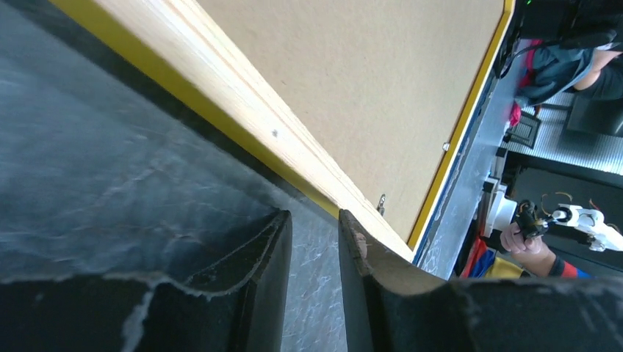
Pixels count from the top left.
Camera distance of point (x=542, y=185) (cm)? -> 351 centimetres
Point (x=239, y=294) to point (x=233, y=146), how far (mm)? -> 66 millimetres
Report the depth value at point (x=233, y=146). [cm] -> 11 centimetres
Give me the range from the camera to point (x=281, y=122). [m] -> 0.10 metres
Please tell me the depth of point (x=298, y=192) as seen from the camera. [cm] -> 15 centimetres
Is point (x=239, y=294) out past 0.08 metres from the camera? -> no
